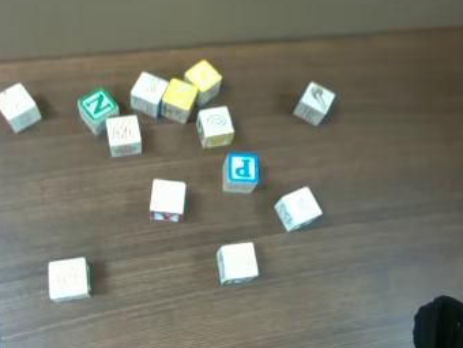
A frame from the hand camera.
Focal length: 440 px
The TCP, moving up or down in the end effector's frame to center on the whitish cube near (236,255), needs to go 17 cm down.
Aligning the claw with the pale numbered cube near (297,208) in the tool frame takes 8 cm right and 15 cm down.
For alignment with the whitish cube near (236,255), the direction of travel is right.
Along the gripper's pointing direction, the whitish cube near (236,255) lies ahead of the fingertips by 25 cm.
